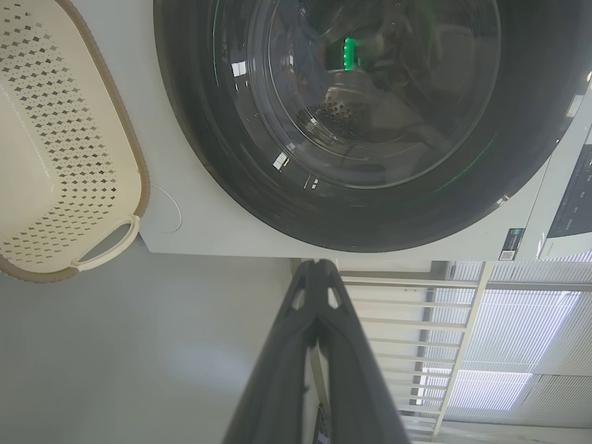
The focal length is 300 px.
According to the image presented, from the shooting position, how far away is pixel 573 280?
4.482ft

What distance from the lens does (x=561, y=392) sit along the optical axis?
174.5cm

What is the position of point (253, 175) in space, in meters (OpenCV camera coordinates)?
(-0.055, -0.061, 0.399)

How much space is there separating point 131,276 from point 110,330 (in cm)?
9.8

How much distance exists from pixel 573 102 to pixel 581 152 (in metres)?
0.108

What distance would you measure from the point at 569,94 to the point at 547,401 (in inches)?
97.44

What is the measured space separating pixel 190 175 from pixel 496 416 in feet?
8.718

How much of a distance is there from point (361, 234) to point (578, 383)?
231.4 cm

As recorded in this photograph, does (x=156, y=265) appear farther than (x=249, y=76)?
Yes

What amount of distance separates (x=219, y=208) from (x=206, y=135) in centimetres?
14.3

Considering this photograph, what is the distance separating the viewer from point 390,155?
15.68 inches

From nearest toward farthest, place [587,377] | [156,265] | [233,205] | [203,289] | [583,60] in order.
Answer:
[583,60] → [233,205] → [156,265] → [203,289] → [587,377]

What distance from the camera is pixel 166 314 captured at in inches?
27.20

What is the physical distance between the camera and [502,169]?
333 millimetres

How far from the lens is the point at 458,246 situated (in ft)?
1.458

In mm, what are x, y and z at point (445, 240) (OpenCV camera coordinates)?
(228, 28, 441)

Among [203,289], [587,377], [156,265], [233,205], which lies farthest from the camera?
[587,377]

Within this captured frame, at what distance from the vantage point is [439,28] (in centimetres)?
31.4

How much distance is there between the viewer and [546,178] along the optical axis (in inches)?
14.16

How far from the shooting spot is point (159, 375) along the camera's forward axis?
665 millimetres

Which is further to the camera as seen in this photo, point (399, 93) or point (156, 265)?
point (156, 265)

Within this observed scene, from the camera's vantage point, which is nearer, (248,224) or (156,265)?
(248,224)

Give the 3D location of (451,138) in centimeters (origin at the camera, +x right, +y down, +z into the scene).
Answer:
(19.5, -10.5, 35.7)
